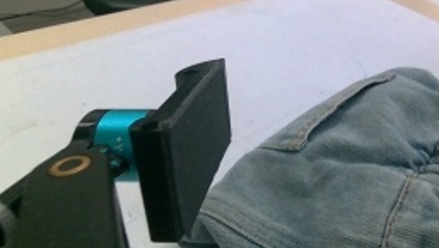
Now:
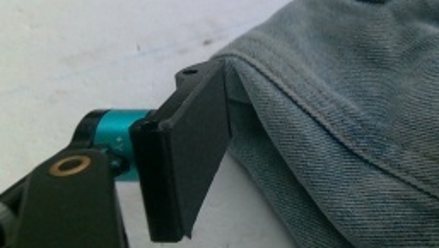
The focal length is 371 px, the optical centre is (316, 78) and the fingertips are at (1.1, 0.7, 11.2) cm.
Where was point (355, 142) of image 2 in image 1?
out of view
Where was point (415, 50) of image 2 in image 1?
[323, 179]
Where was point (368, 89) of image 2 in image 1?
[297, 214]
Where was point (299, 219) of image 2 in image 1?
out of view
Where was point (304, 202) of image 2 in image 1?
out of view
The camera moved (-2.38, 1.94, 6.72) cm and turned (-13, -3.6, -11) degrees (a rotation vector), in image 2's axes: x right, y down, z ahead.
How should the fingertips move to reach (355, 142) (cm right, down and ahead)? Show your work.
Match in image 1: out of view, so can't triangulate
Depth: about 11.2 cm
Right of the camera = (x - centre x) * depth / focal length = (355 - 316) * 11.2 / 371 = 1.2 cm
Down from the camera = (y - centre y) * depth / focal length = (142 - 78) * 11.2 / 371 = 1.9 cm
Offset = (right, down, depth) - fingertips = (1.2, 1.9, 11.2) - (1.1, 0.7, 11.2) = (0.1, 1.2, 0.0) cm
Between the fingers? maybe
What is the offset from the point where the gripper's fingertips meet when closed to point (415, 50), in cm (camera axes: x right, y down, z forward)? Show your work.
Match in image 1: (323, 179)
Lens distortion: small
Corrected for the turn = (323, 179) rotated by (13, 3.6, 11) degrees = (335, 95)
Shift in x = 335 - 415 = -80 px
Pixels from centre = 335 - 316 = 19 px
Depth = (focal length * move right - pixels from centre * move ahead) / shift = (371 * (-2.38) - 19 * 6.72) / (-80) = (-882.98 - 127.68) / (-80) = -1010.66 / (-80) = 12.6 cm
Right of the camera = (x - centre x) * depth / focal length = (415 - 316) * 12.6 / 371 = 3.4 cm
Down from the camera = (y - centre y) * depth / focal length = (50 - 78) * 12.6 / 371 = -1.0 cm
Offset = (right, down, depth) - fingertips = (3.4, -1.0, 12.6) - (1.1, 0.7, 11.2) = (2.3, -1.7, 1.4) cm
Between the fingers? no
